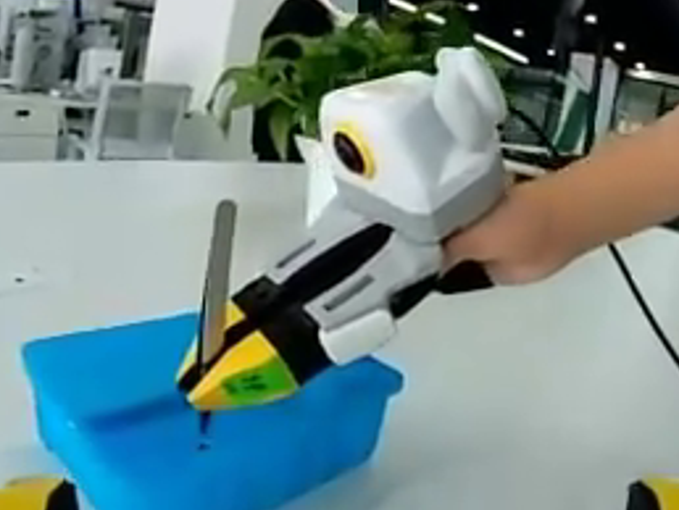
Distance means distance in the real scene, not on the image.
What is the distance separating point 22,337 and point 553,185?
13.89 inches

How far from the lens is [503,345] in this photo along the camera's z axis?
48.4 cm

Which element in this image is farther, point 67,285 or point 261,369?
point 67,285

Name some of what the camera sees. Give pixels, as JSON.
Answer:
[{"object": "container", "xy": [159, 453]}]

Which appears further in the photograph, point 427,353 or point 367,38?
point 367,38

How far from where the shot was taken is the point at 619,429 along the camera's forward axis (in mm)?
357

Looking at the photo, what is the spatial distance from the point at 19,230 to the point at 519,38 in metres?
5.51

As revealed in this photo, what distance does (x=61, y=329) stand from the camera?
0.37m

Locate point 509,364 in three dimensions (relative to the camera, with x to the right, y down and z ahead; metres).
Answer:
(0.143, 0.093, 0.448)

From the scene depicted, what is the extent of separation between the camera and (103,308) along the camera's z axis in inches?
16.50

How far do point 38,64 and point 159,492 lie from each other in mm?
3372

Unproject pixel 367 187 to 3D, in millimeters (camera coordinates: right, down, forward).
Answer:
(13, -31, 259)

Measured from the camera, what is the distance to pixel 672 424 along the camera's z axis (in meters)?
0.37

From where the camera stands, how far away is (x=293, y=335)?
23.8cm

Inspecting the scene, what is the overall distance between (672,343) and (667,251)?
2.488 ft

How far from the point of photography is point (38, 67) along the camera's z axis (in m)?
2.82

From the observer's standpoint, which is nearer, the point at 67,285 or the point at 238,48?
the point at 67,285

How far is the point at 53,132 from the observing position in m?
2.36
